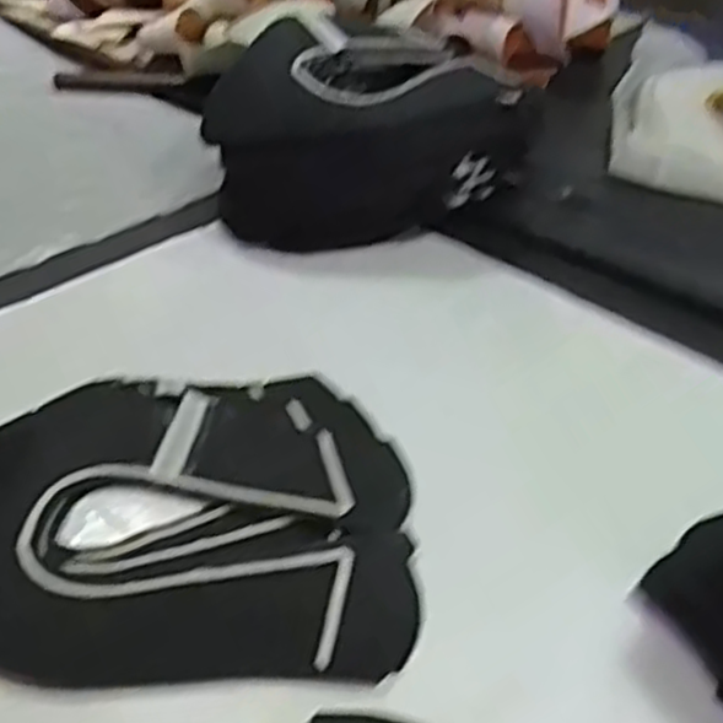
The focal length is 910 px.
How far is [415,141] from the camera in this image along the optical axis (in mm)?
640

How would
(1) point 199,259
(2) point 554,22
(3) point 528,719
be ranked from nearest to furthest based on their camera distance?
(3) point 528,719 → (1) point 199,259 → (2) point 554,22

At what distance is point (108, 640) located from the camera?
38.0 cm

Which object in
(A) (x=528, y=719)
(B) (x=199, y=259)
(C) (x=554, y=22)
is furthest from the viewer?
(C) (x=554, y=22)

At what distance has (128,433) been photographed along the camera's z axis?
471 mm

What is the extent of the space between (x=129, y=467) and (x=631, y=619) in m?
0.248

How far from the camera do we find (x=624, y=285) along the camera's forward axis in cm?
65.6

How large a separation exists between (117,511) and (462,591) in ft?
0.550

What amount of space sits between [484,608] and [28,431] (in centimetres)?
25.3

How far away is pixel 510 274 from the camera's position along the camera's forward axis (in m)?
0.627

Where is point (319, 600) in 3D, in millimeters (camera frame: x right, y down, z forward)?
(-18, 103, 391)

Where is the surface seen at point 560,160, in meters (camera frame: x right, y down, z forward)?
(0.173, -0.176, 0.803)

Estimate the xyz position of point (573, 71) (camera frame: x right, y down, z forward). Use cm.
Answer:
(21.8, -29.8, 94.8)

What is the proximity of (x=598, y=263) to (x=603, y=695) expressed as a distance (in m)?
0.377

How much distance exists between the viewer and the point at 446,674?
0.375m

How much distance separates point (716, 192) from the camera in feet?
2.399

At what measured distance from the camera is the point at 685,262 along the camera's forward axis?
70.1 cm

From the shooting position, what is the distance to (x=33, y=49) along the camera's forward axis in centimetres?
93.8

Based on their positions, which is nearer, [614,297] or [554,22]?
[614,297]

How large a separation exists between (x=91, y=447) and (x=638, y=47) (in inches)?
29.25

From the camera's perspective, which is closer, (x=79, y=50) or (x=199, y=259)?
(x=199, y=259)

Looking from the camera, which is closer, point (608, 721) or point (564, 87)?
point (608, 721)

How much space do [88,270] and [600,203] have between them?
0.407 metres
